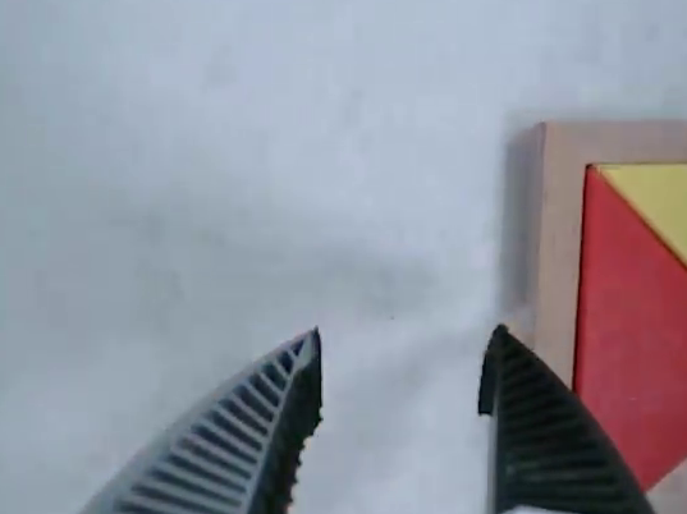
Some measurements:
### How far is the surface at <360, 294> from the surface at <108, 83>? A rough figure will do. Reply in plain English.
Going straight from the surface at <360, 294> to the surface at <108, 83> covers 75mm.

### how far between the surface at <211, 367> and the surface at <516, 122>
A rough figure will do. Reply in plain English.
distance from the surface at <211, 367> to the surface at <516, 122> is roughly 92mm

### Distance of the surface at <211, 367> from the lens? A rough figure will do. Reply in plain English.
Along the camera's viewing axis, the surface at <211, 367> is 144mm out.

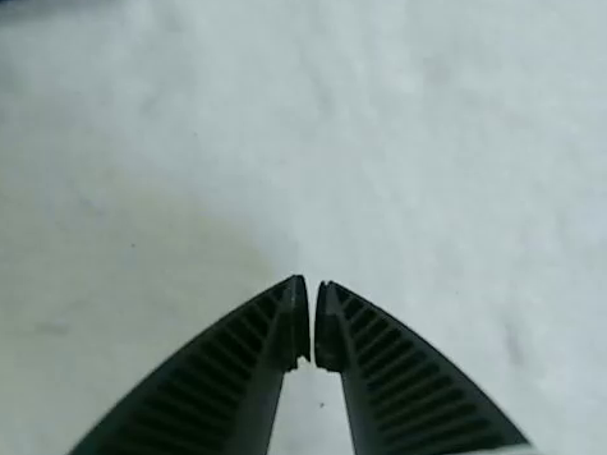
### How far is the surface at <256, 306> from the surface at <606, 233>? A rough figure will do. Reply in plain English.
Going straight from the surface at <256, 306> to the surface at <606, 233> covers 92mm.

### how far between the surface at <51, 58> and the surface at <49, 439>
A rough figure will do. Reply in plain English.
distance from the surface at <51, 58> to the surface at <49, 439> is roughly 96mm

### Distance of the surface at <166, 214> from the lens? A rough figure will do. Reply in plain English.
Along the camera's viewing axis, the surface at <166, 214> is 145mm out.

